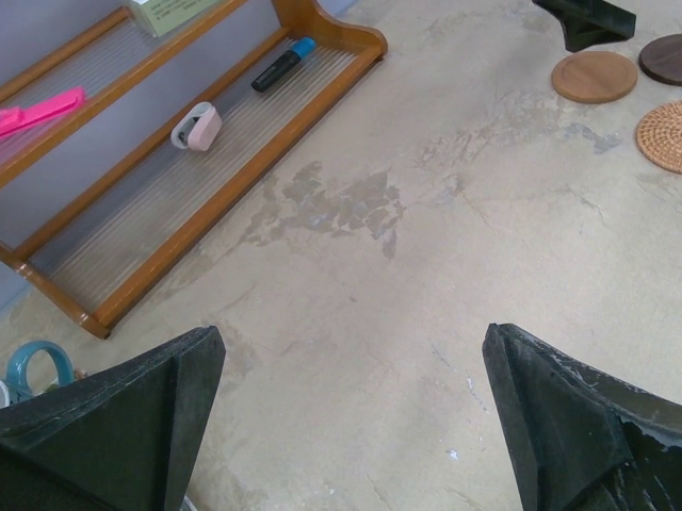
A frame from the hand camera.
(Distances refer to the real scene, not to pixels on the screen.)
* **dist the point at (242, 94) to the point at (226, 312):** 33.3cm.
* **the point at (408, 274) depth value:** 41.4cm.
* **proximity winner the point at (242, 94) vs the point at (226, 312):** The point at (226, 312).
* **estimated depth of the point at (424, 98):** 55.4cm.
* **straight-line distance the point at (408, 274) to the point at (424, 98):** 25.4cm.
